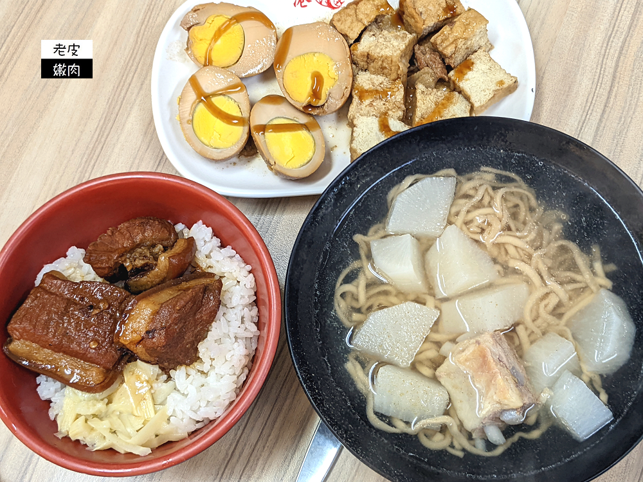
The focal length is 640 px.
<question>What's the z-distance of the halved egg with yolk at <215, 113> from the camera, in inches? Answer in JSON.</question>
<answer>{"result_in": 15.6}</answer>
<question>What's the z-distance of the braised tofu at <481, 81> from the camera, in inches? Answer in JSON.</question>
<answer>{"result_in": 15.3}</answer>
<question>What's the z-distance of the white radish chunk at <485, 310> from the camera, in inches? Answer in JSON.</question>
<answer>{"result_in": 12.6}</answer>
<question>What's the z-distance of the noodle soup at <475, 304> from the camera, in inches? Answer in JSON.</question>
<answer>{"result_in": 12.6}</answer>
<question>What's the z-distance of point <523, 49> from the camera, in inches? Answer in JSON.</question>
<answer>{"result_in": 15.4}</answer>
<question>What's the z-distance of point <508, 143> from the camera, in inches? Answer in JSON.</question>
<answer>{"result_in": 12.6}</answer>
